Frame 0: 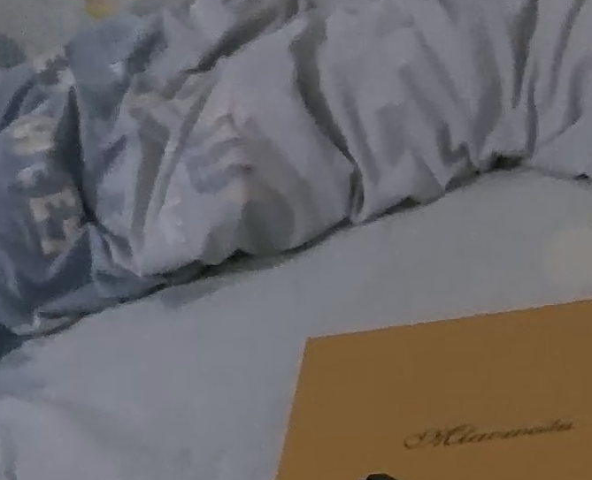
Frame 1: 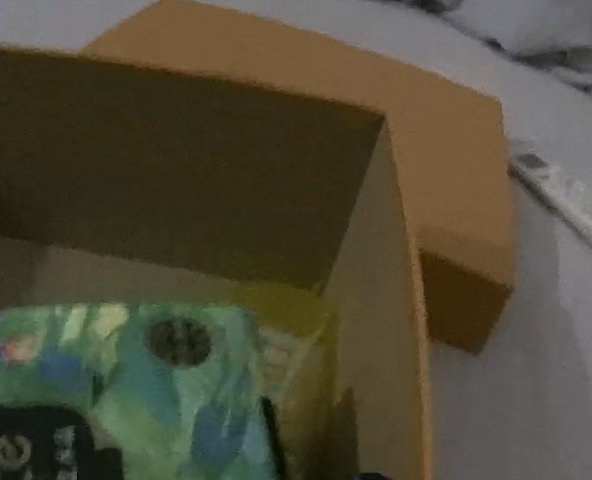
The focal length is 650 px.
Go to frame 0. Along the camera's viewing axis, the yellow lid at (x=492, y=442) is 39.4 cm out.
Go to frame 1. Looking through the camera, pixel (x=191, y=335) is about 19.4 cm away.
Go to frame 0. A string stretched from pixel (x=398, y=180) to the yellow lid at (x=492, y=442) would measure 42.4 cm.
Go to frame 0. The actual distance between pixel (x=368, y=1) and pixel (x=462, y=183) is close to 28.2 cm.
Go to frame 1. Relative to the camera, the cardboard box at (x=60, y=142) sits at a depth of 27.9 cm.
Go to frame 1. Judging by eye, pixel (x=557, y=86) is 70.6 cm from the camera.
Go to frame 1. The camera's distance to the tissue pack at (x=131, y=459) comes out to 15.9 cm.
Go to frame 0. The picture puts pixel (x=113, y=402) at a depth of 61.7 cm.
